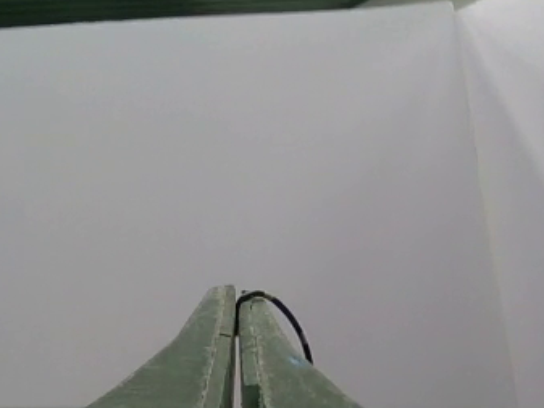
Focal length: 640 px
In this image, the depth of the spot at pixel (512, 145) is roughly 89.9 centimetres.
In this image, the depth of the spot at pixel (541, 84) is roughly 84.1 centimetres.
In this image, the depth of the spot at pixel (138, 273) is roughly 71.1 centimetres.
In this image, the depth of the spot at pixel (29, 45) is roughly 67.8 centimetres.
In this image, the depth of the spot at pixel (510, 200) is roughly 92.1 centimetres.
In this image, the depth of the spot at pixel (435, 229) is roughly 91.2 centimetres.
